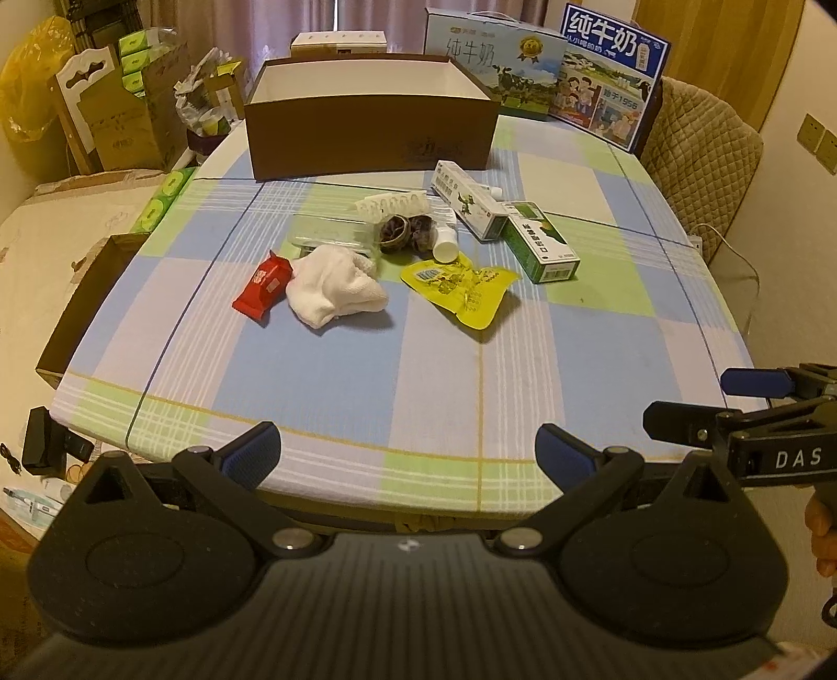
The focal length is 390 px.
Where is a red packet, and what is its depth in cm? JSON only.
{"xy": [263, 283], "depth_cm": 33.8}
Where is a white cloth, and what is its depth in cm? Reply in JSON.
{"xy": [335, 285], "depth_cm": 32.0}
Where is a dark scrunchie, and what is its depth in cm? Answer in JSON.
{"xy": [408, 233], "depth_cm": 39.0}
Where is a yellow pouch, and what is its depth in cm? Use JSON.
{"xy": [461, 291], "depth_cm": 36.8}
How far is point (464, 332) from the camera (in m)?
0.362
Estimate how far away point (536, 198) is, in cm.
52.3
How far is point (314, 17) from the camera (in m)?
1.185
